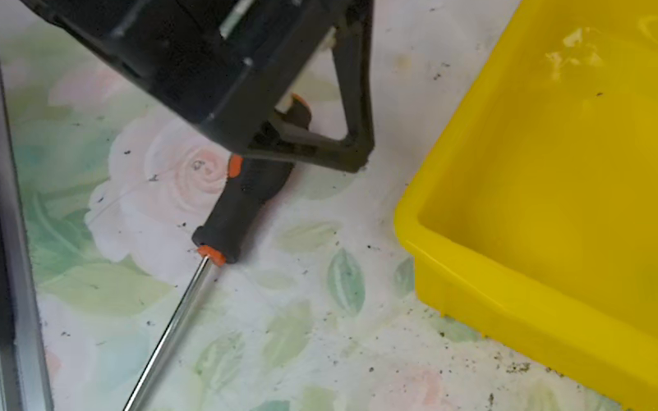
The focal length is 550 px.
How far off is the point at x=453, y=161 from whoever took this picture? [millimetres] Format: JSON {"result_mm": 242}
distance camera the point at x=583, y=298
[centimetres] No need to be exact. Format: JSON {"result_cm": 26}
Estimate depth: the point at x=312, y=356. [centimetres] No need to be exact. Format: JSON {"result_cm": 27}
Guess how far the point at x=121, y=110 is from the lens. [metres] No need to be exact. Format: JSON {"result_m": 0.37}
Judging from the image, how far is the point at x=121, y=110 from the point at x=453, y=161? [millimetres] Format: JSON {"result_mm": 216}
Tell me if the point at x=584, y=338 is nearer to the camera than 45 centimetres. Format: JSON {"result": true}
